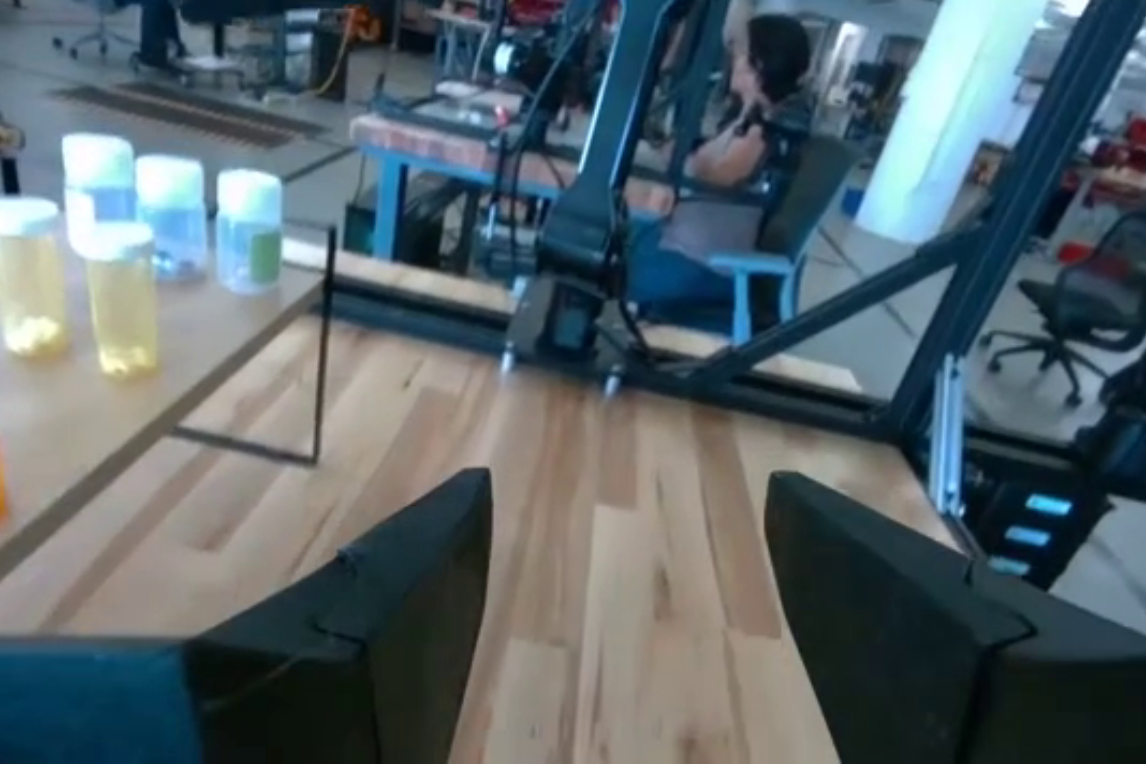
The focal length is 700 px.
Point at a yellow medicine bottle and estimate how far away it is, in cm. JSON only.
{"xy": [13, 219], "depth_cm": 27.6}
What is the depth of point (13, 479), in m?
0.235
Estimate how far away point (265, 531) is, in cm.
44.1
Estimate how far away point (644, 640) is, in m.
0.431
